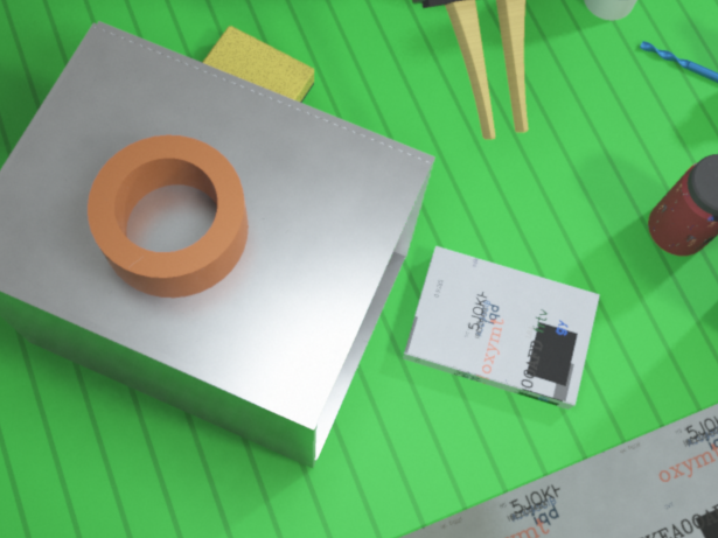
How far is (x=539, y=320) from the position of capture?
3.035 feet

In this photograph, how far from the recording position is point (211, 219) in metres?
0.73

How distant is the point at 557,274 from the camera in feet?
3.17

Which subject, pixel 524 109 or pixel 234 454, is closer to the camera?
pixel 524 109

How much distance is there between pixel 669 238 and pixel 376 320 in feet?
1.04

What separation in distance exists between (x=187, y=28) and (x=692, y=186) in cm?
57.6

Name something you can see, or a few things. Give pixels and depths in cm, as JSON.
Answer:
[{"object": "book", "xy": [502, 328], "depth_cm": 92.0}]

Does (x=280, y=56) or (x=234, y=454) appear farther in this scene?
(x=280, y=56)

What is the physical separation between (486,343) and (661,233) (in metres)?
0.22

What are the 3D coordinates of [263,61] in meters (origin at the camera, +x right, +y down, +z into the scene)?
(-0.105, -0.227, 1.001)

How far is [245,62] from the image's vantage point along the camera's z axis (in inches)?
39.36

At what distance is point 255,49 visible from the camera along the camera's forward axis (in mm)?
1006

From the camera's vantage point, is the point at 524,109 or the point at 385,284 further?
the point at 385,284

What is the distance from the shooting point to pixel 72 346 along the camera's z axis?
807 millimetres

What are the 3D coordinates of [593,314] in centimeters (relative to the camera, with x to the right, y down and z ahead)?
(23.8, 4.6, 93.0)

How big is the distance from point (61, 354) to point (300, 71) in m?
0.39

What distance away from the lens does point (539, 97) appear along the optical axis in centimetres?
103.8

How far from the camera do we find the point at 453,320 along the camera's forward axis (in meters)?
0.92
